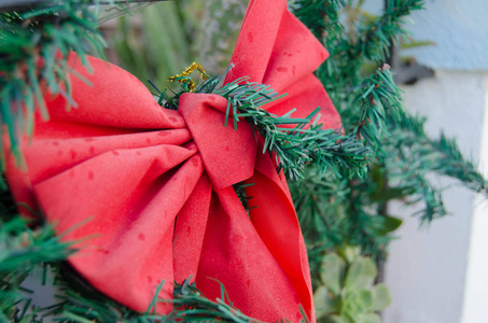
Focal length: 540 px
For a two-finger grasp, how wide is the evergreen sprig near 294,137? Tell me briefly.

Just about 4.1 centimetres.

Camera distance of the evergreen sprig near 294,137? Tell me briefly.

The camera is 29.8 centimetres from the evergreen sprig near 294,137.

